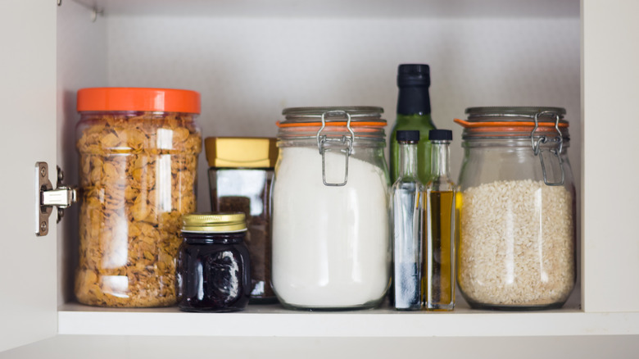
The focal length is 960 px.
26 mm wide hole, the small jar with gold lid at (247, 197) pass or not
True or false? False
is the glass jar at (133, 193) over 60 mm wide
True or false? True
How far does the orange plastic lid at (138, 100) lie from the point of view of this shot? 942 mm
